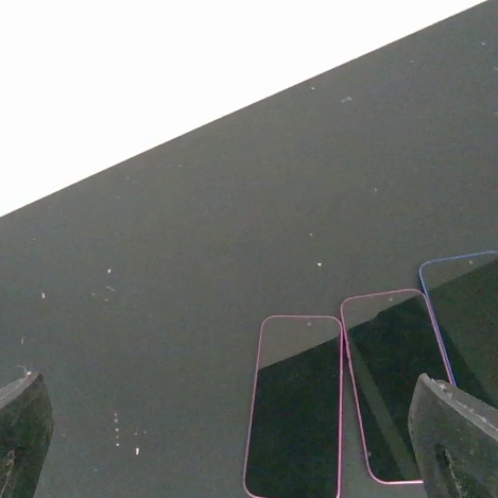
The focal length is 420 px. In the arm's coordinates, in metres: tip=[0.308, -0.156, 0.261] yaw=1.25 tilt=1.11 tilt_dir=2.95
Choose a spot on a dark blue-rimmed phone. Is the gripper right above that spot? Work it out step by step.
Dark blue-rimmed phone: at (494, 324)
Spot straight below the gripper: below the image
Gap right in the image ≈ 0.150 m
Gap up in the image ≈ 0.125 m
Image right, in the arm's axes = (cos(yaw), sin(yaw)) = (cos(1.25), sin(1.25)) = (0.315, 0.949)
Image up, in the arm's axes = (-sin(yaw), cos(yaw)) = (-0.949, 0.315)
Move = gap right * image right + gap up * image up = 0.150 * (0.315, 0.949) + 0.125 * (-0.949, 0.315) = (-0.071, 0.182) m
Goal = tip + move = (0.308, -0.156) + (-0.071, 0.182) = (0.237, 0.026) m
Length of the move = sqrt((-0.071)^2 + 0.182^2) = 0.195 m
Lined up (within 0.02 m)? 0.195 >= 0.02, so no
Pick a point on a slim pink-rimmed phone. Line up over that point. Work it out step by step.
Slim pink-rimmed phone: at (296, 412)
Spot straight below the gripper: below the image
Gap right in the image ≈ -0.010 m
Gap up in the image ≈ 0.072 m
Image right, in the arm's axes = (cos(yaw), sin(yaw)) = (cos(1.25), sin(1.25)) = (0.315, 0.949)
Image up, in the arm's axes = (-sin(yaw), cos(yaw)) = (-0.949, 0.315)
Move = gap right * image right + gap up * image up = -0.010 * (0.315, 0.949) + 0.072 * (-0.949, 0.315) = (-0.071, 0.013) m
Goal = tip + move = (0.308, -0.156) + (-0.071, 0.013) = (0.237, -0.143) m
Length of the move = sqrt((-0.071)^2 + 0.013^2) = 0.072 m
Lined up before the move (within 0.02 m)? 0.072 >= 0.02, so no
